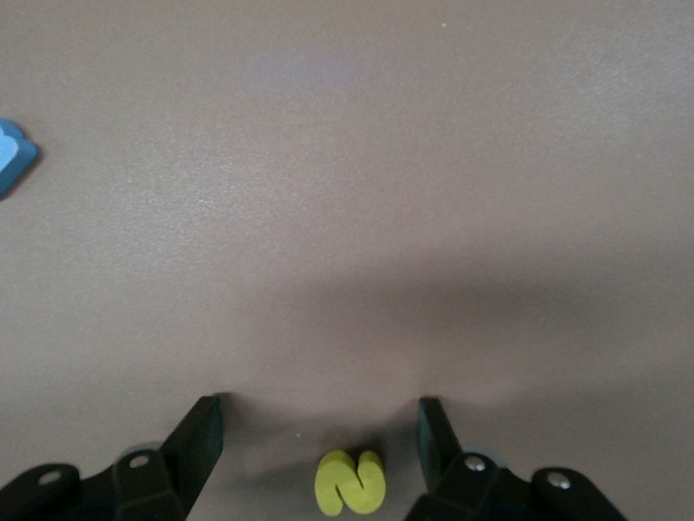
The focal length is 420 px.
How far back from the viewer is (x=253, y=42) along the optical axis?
0.492 ft

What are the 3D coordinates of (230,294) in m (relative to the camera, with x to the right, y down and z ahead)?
(-0.044, 0.012, 0.154)

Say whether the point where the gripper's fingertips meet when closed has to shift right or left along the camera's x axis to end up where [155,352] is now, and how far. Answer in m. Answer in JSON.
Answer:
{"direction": "left", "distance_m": 0.062}

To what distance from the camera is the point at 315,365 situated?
15.4 cm

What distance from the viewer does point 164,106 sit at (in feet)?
0.499

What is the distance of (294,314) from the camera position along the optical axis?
6.04 inches

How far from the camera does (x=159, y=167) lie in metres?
0.153

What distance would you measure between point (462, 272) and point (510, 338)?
29 millimetres

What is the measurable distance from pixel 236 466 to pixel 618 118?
0.614 ft

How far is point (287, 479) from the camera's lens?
156mm

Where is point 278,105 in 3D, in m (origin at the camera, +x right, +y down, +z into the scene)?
(-0.026, -0.056, 0.151)

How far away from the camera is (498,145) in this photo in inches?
5.84

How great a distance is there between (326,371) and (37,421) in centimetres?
11.3

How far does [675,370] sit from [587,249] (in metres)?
0.054

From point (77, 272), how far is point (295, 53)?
114 mm

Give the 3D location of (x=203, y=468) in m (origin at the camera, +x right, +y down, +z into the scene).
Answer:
(-0.048, 0.068, 0.137)

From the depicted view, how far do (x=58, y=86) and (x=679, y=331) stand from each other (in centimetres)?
24.3

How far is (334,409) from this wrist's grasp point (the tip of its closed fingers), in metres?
0.012

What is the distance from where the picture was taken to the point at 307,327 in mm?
153

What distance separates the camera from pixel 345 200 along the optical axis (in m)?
0.151

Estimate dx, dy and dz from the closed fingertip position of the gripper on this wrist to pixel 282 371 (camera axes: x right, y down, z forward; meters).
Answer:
(-0.014, -0.019, -0.009)
